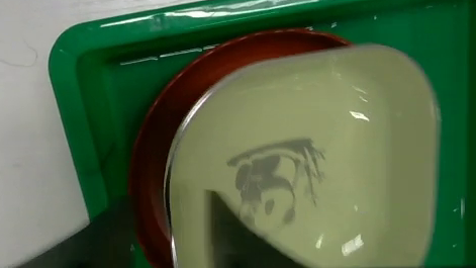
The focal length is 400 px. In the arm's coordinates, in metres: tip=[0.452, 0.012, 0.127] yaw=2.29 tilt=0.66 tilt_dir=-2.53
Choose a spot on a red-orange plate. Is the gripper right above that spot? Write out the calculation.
Red-orange plate: at (150, 177)
Spot straight below the gripper: (166, 176)
Gap right in the picture ≈ -0.007 m
Gap up in the picture ≈ -0.008 m
Picture right, in the arm's axes = (cos(yaw), sin(yaw)) = (cos(2.29), sin(2.29)) = (-0.659, 0.752)
Picture up, in the arm's axes = (-sin(yaw), cos(yaw)) = (-0.752, -0.659)
Move = gap right × picture right + gap up × picture up = -0.007 × (-0.659, 0.752) + (-0.008) × (-0.752, -0.659) = (0.011, 0.000) m
Target = tip + move = (0.452, 0.012) + (0.011, 0.000) = (0.463, 0.012) m
Distance to move = √(0.011² + 0.000²) = 0.011 m
Lined up (within 0.02 m)? 0.011 < 0.02, so yes
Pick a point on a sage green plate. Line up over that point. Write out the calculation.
Sage green plate: at (303, 198)
Spot straight below the gripper: (166, 176)
Gap right in the picture ≈ 0.075 m
Gap up in the picture ≈ -0.022 m
Picture right, in the arm's axes = (cos(yaw), sin(yaw)) = (cos(2.29), sin(2.29)) = (-0.659, 0.752)
Picture up, in the arm's axes = (-sin(yaw), cos(yaw)) = (-0.752, -0.659)
Move = gap right × picture right + gap up × picture up = 0.075 × (-0.659, 0.752) + (-0.022) × (-0.752, -0.659) = (-0.033, 0.071) m
Target = tip + move = (0.452, 0.012) + (-0.033, 0.071) = (0.419, 0.083) m
Distance to move = √((-0.033)² + 0.071²) = 0.078 m
Lined up already (within 0.02 m)? 0.078 ≥ 0.02, so no
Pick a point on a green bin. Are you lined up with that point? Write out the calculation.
Green bin: at (86, 76)
Spot straight below the gripper: (166, 176)
Gap right in the picture ≈ -0.035 m
Gap up in the picture ≈ 0.045 m
Picture right, in the arm's axes = (cos(yaw), sin(yaw)) = (cos(2.29), sin(2.29)) = (-0.659, 0.752)
Picture up, in the arm's axes = (-sin(yaw), cos(yaw)) = (-0.752, -0.659)
Move = gap right × picture right + gap up × picture up = -0.035 × (-0.659, 0.752) + 0.045 × (-0.752, -0.659) = (-0.011, -0.056) m
Target = tip + move = (0.452, 0.012) + (-0.011, -0.056) = (0.441, -0.044) m
Distance to move = √((-0.011)² + (-0.056)²) = 0.057 m
Lined up (within 0.02 m)? 0.057 ≥ 0.02, so no
